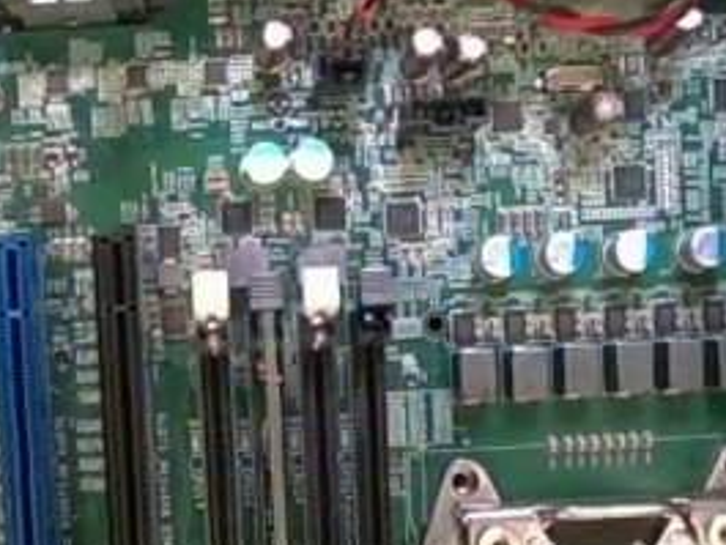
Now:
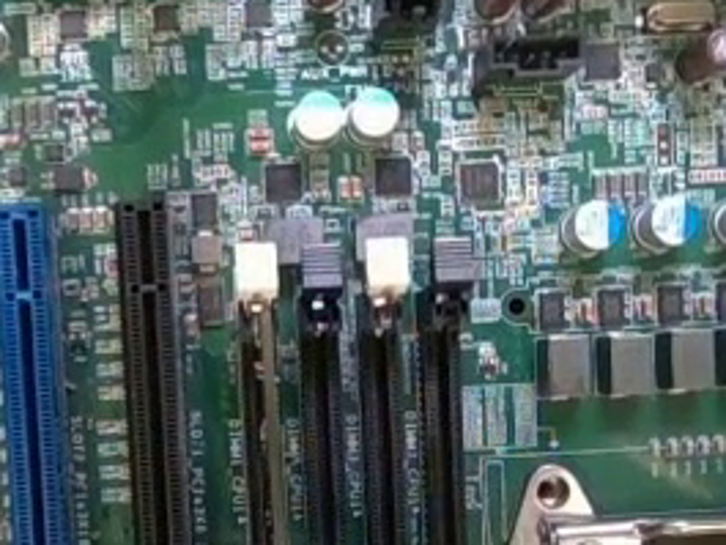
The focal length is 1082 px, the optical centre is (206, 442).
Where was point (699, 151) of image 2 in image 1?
[590, 193]
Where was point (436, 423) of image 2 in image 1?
[365, 423]
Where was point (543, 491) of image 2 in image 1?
[457, 482]
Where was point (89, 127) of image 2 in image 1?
[70, 169]
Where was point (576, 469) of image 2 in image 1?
[485, 463]
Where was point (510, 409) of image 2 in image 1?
[429, 411]
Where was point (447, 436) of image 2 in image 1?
[375, 434]
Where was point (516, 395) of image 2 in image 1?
[434, 400]
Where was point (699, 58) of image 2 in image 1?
[589, 115]
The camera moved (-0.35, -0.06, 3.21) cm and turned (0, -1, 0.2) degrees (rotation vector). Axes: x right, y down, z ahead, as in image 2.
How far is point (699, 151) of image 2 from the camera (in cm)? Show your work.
Same point in image 1: (590, 193)
Lens distortion: small
Without the rotation = (590, 193) rotated by (0, 1, -0.2) degrees = (611, 190)
Disparity in x = 611 − 699 = -88 px
Pixels from centre = 611 − 206 = 405 px
Depth = (focal length × move right − pixels from centre × move ahead) / disparity = (1082 × (-0.35) − 405 × 3.21) / (-88) = (-378.7 − 1300.05) / (-88) = -1678.75 / (-88) = 19.1 cm
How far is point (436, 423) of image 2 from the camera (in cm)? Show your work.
Same point in image 1: (365, 423)
Lens distortion: small
Without the rotation = (365, 423) rotated by (0, 1, -0.2) degrees = (384, 422)
Disparity in x = 384 − 436 = -52 px
Pixels from centre = 384 − 206 = 178 px
Depth = (focal length × move right − pixels from centre × move ahead) / disparity = (1082 × (-0.35) − 178 × 3.21) / (-52) = (-378.7 − 571.38) / (-52) = -950.08 / (-52) = 18.3 cm
